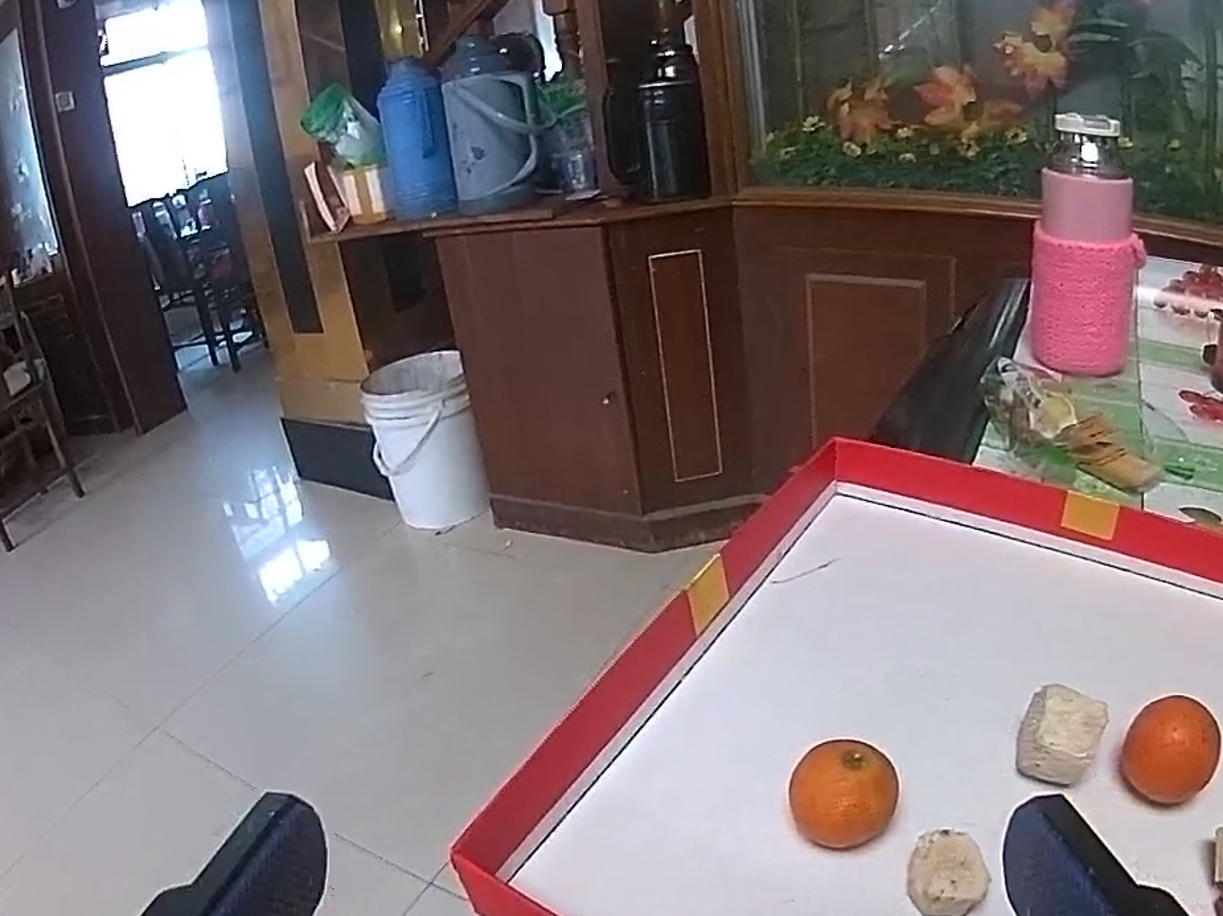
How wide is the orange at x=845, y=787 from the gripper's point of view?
Around 3 cm
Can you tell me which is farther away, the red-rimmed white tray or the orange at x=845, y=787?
The red-rimmed white tray
